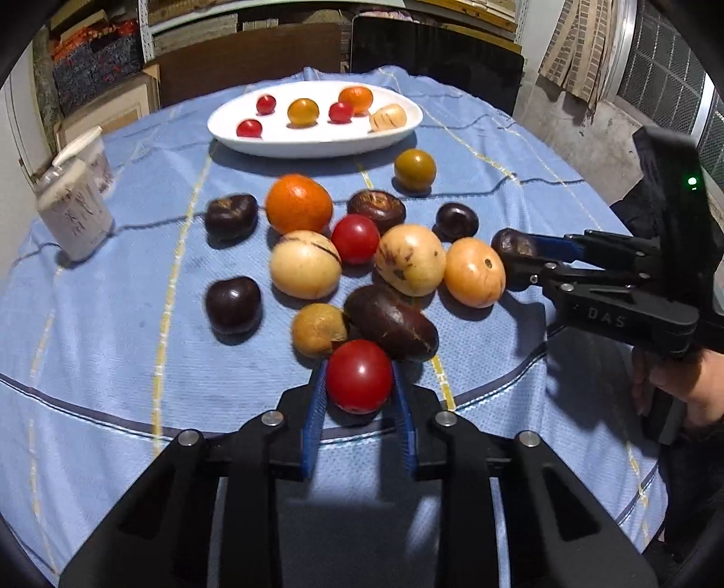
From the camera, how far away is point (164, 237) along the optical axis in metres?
0.18

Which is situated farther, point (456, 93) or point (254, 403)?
point (456, 93)

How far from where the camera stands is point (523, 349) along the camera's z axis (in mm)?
151

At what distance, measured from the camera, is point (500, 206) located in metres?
0.23

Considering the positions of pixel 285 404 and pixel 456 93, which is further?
pixel 456 93

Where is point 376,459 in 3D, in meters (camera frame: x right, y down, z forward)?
(0.009, 0.076, 0.115)

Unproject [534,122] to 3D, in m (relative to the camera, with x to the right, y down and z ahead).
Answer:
(1.053, -1.047, 1.159)

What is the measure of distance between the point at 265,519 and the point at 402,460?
90mm

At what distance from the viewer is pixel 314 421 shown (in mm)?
81

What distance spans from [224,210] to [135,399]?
0.13m

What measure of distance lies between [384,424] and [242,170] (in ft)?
0.81

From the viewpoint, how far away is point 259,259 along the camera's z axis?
0.17m

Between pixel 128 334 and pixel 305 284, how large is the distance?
4.97 inches

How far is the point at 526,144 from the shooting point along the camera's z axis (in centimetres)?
33.0

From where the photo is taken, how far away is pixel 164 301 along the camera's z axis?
0.15 metres

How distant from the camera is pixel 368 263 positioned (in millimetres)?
178

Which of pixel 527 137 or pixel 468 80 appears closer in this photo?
pixel 527 137

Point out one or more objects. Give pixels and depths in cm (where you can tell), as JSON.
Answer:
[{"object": "red tomato", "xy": [359, 376], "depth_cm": 10.3}, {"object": "long dark brown fruit", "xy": [391, 322], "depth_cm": 11.3}, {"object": "blue cloth", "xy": [113, 362]}]
